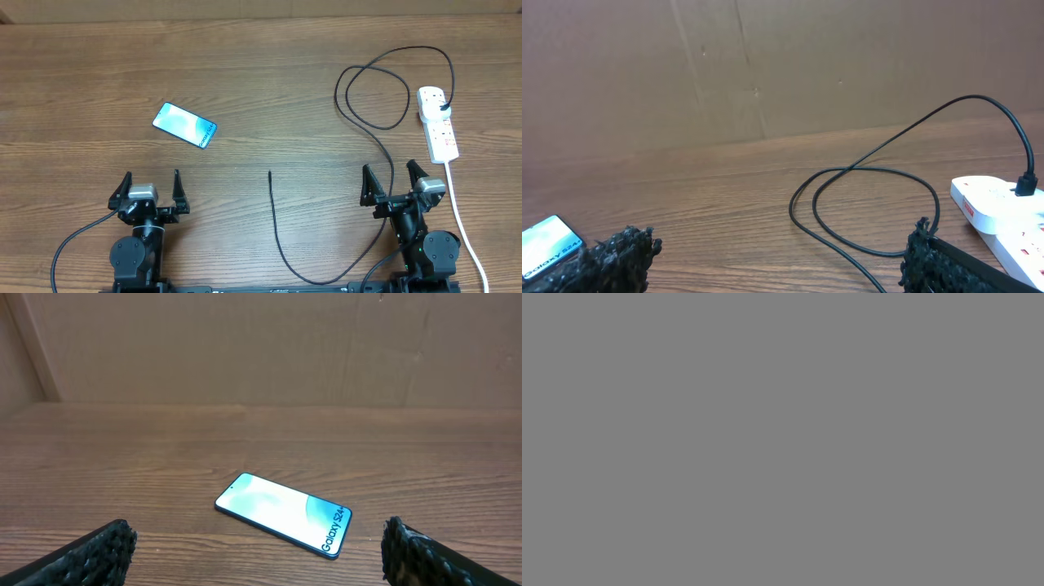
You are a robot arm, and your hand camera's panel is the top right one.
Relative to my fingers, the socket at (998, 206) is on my right.
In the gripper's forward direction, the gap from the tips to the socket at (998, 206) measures 14 centimeters.
